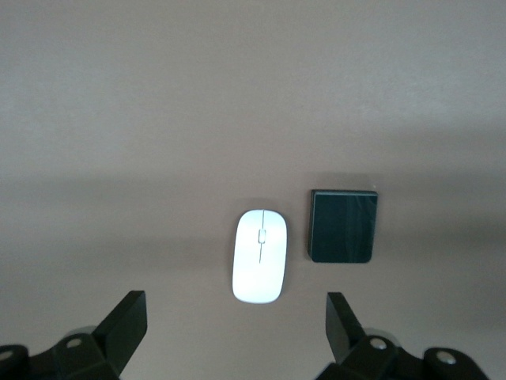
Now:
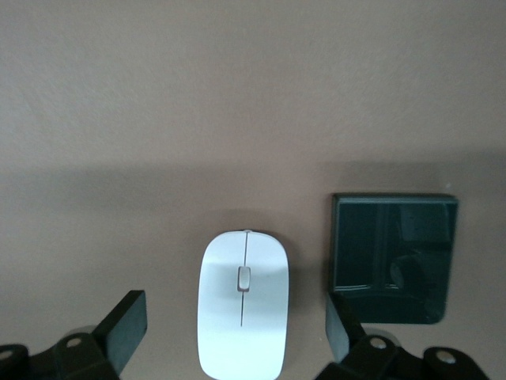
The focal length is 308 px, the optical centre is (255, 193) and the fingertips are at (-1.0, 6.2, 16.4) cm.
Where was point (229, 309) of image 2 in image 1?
[252, 253]
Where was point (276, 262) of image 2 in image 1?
[280, 228]
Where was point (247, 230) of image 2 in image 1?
[263, 209]
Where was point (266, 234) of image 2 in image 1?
[274, 211]
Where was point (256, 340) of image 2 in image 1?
[267, 272]
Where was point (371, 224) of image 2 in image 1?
[332, 207]
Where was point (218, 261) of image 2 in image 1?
[247, 226]
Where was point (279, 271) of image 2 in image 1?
[281, 233]
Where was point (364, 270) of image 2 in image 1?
[328, 235]
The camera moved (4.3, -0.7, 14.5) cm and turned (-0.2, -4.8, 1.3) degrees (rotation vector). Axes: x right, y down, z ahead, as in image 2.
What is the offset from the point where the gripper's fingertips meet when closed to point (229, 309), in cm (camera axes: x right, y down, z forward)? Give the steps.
Match in image 1: (252, 253)
Lens distortion: small
Corrected for the turn = (252, 253) rotated by (0.2, 4.8, -1.3) degrees = (279, 252)
Shift in y = 252 - 309 = -57 px
Pixels from centre = 252 - 193 = 59 px
Depth = (focal length * move down - pixels from centre * move ahead) / shift = (308 * (-0.7) - 59 * 14.5) / (-57) = (-215.6 - 855.5) / (-57) = -1071.1 / (-57) = 18.8 cm
Right of the camera = (x - centre x) * depth / focal length = (229 - 255) * 18.8 / 308 = -1.6 cm
Down from the camera = (y - centre y) * depth / focal length = (309 - 193) * 18.8 / 308 = 7.1 cm
Offset = (right, down, depth) - fingertips = (-1.6, 7.1, 18.8) - (-1.0, 6.2, 16.4) = (-0.6, 0.9, 2.4) cm
If I closed now, would that point be between the fingertips? no
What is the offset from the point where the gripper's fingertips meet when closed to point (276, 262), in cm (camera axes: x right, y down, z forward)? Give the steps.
Match in image 1: (280, 228)
Lens distortion: small
Corrected for the turn = (280, 228) rotated by (0.2, 4.8, -1.3) degrees = (307, 226)
Shift in y = 226 - 262 = -36 px
Pixels from centre = 226 - 193 = 33 px
Depth = (focal length * move down - pixels from centre * move ahead) / shift = (308 * (-0.7) - 33 * 14.5) / (-36) = (-215.6 - 478.5) / (-36) = -694.1 / (-36) = 19.3 cm
Right of the camera = (x - centre x) * depth / focal length = (276 - 255) * 19.3 / 308 = 1.3 cm
Down from the camera = (y - centre y) * depth / focal length = (262 - 193) * 19.3 / 308 = 4.3 cm
Offset = (right, down, depth) - fingertips = (1.3, 4.3, 19.3) - (-1.0, 6.2, 16.4) = (2.3, -1.9, 2.9) cm
If I closed now, would that point be between the fingertips? no
